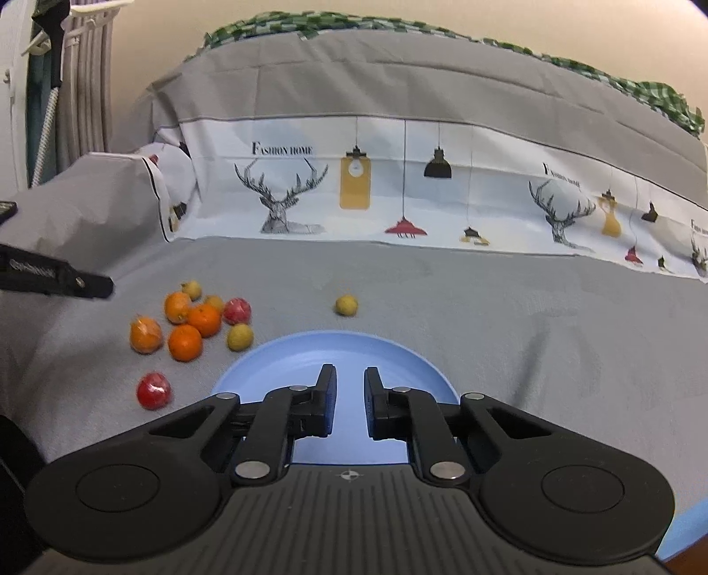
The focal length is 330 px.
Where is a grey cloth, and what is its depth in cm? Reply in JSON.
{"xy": [362, 72], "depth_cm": 57.1}
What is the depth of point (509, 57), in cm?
53.5
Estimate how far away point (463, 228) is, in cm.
63.7
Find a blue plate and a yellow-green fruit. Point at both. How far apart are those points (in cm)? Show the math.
Blue plate: pixel (291, 360), depth ≈ 30.8 cm
Yellow-green fruit: pixel (239, 338), depth ≈ 32.5 cm
Difference in the image plane ≈ 6.0 cm
Depth difference = 32.5 - 30.8 = 1.7 cm
Total distance = √(difference in the image plane² + depth difference²) = √(6.0² + 1.7²) = 6.2 cm
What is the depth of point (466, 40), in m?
0.580
